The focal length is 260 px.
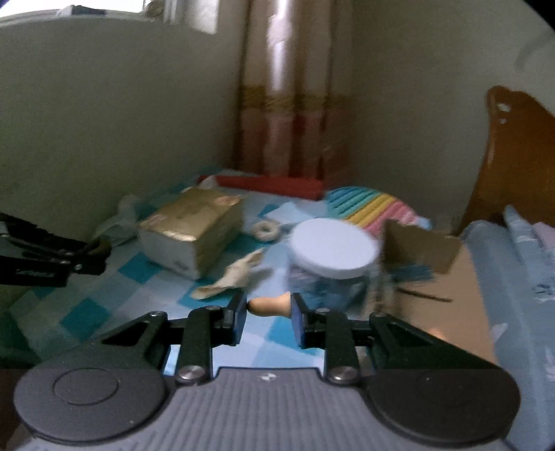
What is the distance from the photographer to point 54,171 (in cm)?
25.6

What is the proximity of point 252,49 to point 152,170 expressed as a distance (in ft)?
1.419

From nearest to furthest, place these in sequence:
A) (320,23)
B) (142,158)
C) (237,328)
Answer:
(237,328) → (142,158) → (320,23)

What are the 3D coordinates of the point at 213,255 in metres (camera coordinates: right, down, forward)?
(-0.072, 0.021, 0.325)

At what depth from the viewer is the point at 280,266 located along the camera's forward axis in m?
0.340

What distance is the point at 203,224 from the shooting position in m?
0.301

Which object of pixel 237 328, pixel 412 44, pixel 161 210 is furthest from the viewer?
pixel 412 44

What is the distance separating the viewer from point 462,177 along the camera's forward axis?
90.9 cm

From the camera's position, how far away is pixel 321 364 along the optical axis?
0.222m

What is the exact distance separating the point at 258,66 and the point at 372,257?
1.961 feet

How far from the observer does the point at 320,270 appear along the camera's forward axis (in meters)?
0.245

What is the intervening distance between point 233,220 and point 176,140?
0.270m

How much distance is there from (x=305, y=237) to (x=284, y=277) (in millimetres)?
71

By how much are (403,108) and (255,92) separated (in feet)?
2.292

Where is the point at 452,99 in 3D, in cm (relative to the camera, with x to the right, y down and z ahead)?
(77.8, -59.5, 77.9)

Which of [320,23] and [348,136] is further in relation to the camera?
[348,136]

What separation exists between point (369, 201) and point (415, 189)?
2.395 ft

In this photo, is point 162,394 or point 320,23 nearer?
point 162,394

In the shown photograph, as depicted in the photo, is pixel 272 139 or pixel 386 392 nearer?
pixel 386 392

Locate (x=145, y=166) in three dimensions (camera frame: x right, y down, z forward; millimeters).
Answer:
(-237, -137, 436)

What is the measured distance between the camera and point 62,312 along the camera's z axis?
0.229 m

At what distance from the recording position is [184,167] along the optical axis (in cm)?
55.1

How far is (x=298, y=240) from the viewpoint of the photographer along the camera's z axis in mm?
274
